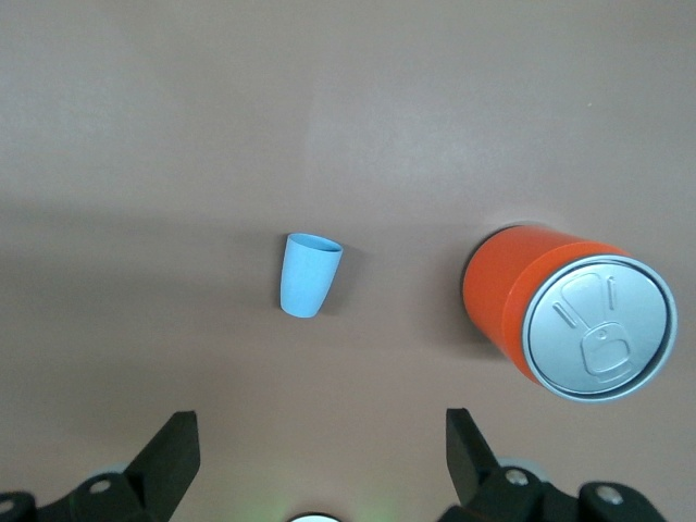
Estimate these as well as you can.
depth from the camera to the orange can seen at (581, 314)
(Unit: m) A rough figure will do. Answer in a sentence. The distance from the camera to the orange can seen at (581, 314) is 0.45 metres.
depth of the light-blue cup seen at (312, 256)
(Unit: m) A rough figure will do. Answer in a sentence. The distance from the camera to the light-blue cup seen at (312, 256) is 0.56 metres.
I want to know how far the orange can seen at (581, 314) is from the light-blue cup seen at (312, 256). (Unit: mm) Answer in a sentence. The orange can seen at (581, 314) and the light-blue cup seen at (312, 256) are 324 millimetres apart.
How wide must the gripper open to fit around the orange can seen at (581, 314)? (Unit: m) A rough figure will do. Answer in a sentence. The physical width of the orange can seen at (581, 314) comes out to 0.17 metres.
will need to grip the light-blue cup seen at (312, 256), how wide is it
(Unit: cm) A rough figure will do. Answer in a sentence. The light-blue cup seen at (312, 256) is roughly 7 centimetres across.
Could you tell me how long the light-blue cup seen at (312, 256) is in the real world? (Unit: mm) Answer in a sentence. The span of the light-blue cup seen at (312, 256) along its longest direction is 120 millimetres.
